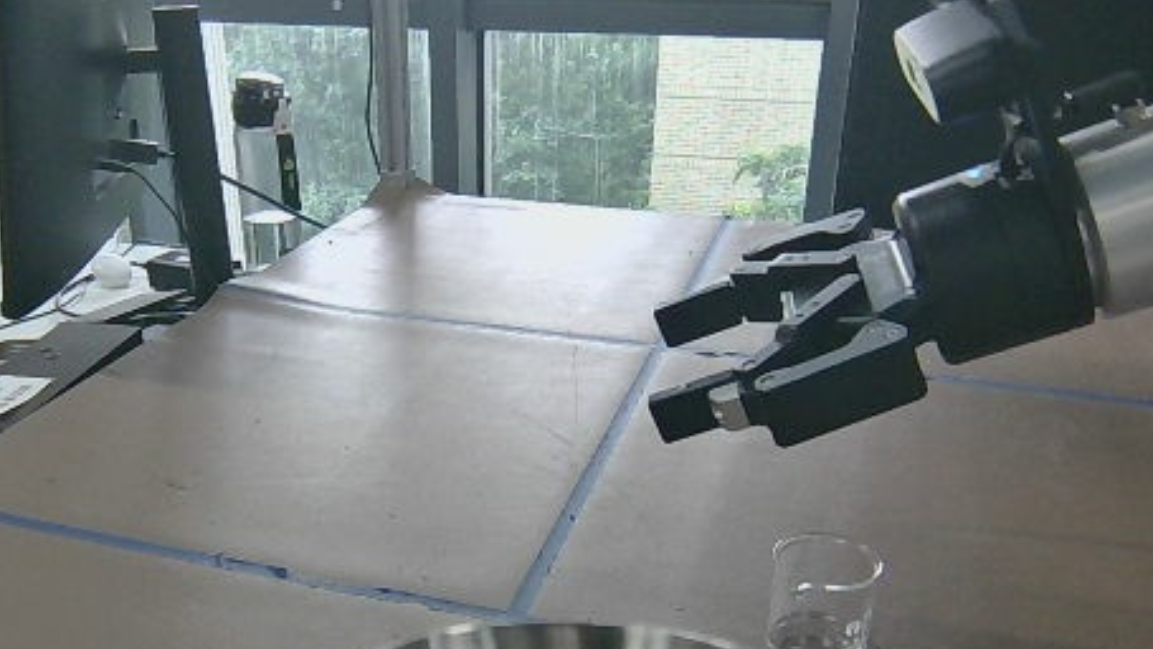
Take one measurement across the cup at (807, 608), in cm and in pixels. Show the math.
Physical size ≈ 4.7 cm
Edge pixels: (771, 601), (870, 620)
Size in pixels = √((870 - 771)² + (620 - 601)²) = 101 px
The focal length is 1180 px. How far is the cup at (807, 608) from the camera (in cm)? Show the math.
Depth = focal length × physical size / size in pixels = 1180 × 4.7 / 101 = 54.9 cm
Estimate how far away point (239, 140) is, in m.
1.315
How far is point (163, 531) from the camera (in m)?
0.696
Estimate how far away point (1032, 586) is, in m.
0.636
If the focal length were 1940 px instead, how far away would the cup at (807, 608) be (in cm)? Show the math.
Depth = focal length × physical size / size in pixels = 1940 × 4.7 / 101 = 90.3 cm
